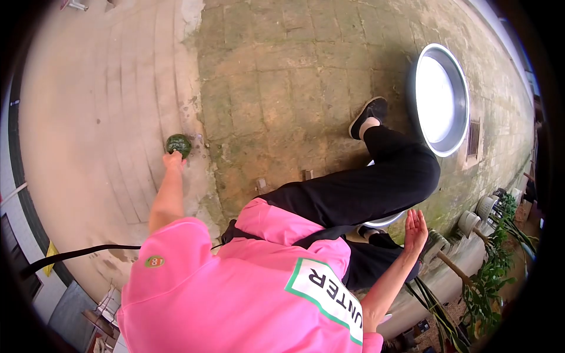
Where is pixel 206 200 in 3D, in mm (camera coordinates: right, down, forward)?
(-293, 141, 758)

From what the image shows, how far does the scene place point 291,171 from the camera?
732mm

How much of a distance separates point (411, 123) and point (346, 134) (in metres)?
0.37

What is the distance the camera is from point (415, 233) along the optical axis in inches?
15.24

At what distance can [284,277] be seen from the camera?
7.36 inches

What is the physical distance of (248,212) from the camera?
40.1 centimetres

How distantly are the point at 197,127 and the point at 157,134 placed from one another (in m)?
0.18

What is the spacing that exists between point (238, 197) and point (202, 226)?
0.51 meters

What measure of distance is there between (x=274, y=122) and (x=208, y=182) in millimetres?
373

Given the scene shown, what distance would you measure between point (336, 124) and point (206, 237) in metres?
0.62

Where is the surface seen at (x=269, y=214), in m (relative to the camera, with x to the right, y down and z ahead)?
(-0.007, 0.093, 0.356)

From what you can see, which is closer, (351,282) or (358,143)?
(351,282)

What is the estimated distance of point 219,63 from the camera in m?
0.58

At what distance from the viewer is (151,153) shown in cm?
64.5

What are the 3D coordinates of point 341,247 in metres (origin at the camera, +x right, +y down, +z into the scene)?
(0.149, 0.172, 0.348)

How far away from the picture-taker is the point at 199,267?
0.17 meters

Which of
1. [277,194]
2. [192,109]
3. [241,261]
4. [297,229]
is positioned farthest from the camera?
[192,109]

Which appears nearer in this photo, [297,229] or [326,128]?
[297,229]

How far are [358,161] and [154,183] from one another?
3.010ft

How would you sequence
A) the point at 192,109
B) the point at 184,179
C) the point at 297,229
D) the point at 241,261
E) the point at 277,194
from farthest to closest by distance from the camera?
the point at 184,179, the point at 192,109, the point at 277,194, the point at 297,229, the point at 241,261

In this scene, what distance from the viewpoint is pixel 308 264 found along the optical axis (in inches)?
8.71

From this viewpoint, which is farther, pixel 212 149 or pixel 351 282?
pixel 212 149

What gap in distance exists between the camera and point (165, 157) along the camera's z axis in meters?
0.49
